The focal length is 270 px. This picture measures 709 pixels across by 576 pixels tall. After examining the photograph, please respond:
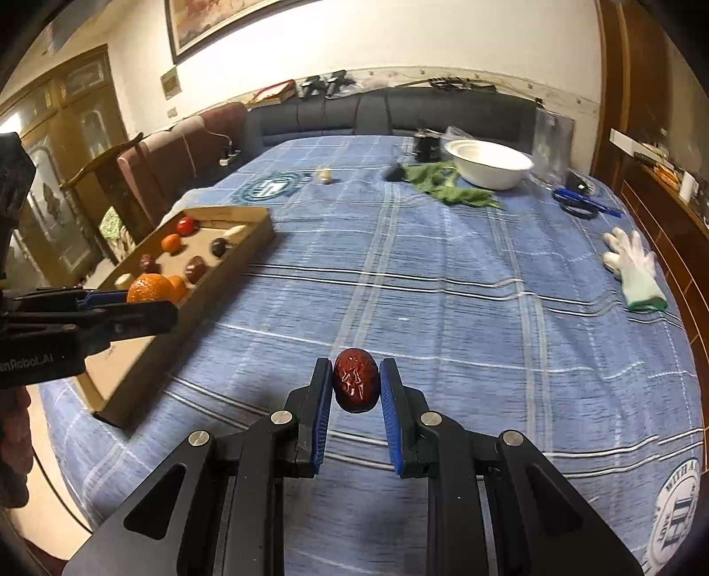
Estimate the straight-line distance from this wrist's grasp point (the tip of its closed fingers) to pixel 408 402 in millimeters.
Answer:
39

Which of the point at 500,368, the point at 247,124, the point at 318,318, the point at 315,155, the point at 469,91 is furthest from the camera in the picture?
the point at 247,124

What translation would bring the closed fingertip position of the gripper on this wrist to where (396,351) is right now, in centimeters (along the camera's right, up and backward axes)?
(3.2, -0.6, -7.1)

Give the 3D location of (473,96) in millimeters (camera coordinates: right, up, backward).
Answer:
(570, 930, -930)

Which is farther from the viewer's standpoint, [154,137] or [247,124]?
[247,124]

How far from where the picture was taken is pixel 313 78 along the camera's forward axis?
121.5cm

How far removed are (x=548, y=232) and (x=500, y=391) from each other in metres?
0.24

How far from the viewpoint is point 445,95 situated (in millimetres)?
977

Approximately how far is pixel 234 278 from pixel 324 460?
8.27 inches

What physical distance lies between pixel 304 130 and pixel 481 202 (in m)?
1.30

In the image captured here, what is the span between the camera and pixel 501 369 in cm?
17.5

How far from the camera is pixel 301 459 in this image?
70 millimetres

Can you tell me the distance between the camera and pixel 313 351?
0.683 ft

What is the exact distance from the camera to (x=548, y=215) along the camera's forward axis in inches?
12.06

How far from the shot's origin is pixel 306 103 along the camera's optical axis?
4.005ft

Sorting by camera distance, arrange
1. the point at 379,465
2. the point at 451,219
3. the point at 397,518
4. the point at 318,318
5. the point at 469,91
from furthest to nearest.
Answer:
1. the point at 469,91
2. the point at 451,219
3. the point at 318,318
4. the point at 379,465
5. the point at 397,518

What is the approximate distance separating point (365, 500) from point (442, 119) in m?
1.35

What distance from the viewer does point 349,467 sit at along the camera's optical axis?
0.14 metres

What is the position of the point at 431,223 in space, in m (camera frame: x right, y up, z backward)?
(0.096, 0.087, -0.311)

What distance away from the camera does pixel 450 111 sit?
38.91 inches

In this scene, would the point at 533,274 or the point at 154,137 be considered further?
the point at 154,137

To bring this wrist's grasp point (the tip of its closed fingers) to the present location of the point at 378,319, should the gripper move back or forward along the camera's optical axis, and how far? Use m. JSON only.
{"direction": "forward", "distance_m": 0.095}

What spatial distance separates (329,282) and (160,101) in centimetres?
297.7

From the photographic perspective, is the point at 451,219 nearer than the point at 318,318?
No

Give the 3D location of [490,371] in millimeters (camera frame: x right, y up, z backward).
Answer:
(101, -55, -176)

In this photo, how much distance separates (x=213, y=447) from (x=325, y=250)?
0.25m

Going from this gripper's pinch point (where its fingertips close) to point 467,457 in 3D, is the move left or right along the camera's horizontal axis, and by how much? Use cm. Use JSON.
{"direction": "right", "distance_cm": 3.0}
